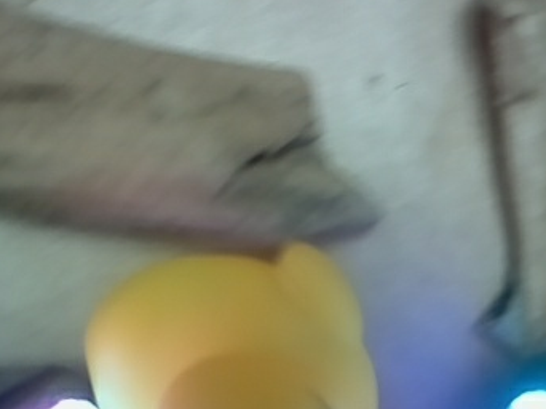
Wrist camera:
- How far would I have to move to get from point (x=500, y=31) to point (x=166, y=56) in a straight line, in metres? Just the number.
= 0.042
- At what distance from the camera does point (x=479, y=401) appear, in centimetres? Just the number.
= 6.7
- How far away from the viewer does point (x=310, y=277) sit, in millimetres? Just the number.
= 65
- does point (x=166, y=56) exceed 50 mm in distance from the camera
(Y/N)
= Y
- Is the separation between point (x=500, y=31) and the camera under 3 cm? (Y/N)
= N
